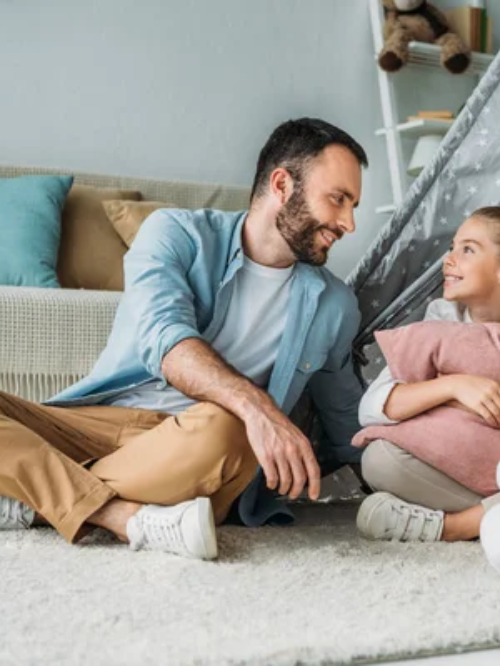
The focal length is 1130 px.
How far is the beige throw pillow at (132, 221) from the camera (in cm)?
349.2
